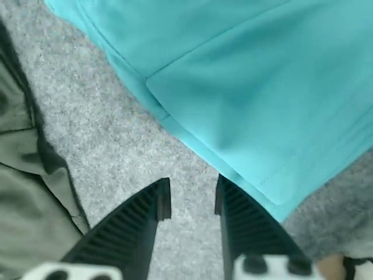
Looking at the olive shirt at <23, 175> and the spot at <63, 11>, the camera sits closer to the spot at <63, 11>.
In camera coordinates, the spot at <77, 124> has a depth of 0.157m.
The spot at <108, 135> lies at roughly 0.158m from the camera.
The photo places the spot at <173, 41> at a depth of 0.138m.
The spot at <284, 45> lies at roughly 0.137m from the camera.
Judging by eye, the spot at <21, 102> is 0.144m from the camera.
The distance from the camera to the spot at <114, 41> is 0.139m.
